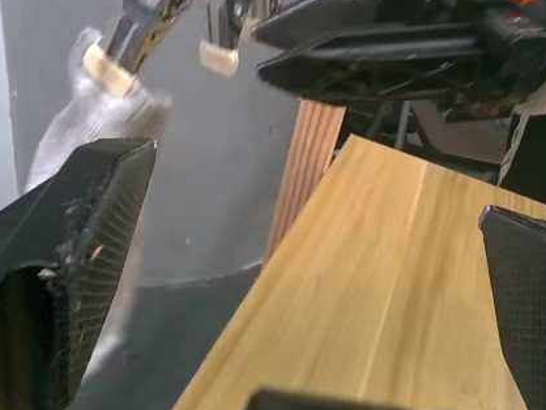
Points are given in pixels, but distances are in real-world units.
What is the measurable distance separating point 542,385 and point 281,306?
32.7 cm

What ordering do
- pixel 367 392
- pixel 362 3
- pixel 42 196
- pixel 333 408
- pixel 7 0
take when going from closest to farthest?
pixel 333 408 → pixel 42 196 → pixel 362 3 → pixel 367 392 → pixel 7 0

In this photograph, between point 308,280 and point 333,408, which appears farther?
point 308,280

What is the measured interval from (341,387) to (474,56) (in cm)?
25.5

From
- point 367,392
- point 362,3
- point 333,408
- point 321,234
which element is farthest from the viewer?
point 321,234

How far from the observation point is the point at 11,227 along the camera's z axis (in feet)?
0.214

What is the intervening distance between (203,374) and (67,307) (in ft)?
0.982

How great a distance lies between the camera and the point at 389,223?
0.483 metres

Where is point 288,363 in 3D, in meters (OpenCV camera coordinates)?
(0.011, 0.108, 0.359)

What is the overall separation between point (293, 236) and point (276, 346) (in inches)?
4.70

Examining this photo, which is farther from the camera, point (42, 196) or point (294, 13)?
point (294, 13)

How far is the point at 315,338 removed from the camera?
375 mm

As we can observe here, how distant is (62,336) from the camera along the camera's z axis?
0.065 m

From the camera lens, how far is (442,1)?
164mm

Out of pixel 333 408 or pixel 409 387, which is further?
pixel 409 387

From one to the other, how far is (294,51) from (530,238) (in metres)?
0.081

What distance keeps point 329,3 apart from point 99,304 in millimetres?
148

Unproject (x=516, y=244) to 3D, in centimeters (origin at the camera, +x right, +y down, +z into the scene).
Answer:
(4.4, 0.7, 9.1)

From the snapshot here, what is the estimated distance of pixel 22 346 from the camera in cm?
6.4

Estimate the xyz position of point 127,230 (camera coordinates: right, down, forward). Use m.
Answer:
(-0.023, 0.004, 0.083)

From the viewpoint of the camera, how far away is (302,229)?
1.557 feet

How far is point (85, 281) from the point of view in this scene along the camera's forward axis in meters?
0.066

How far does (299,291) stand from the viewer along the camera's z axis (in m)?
0.411
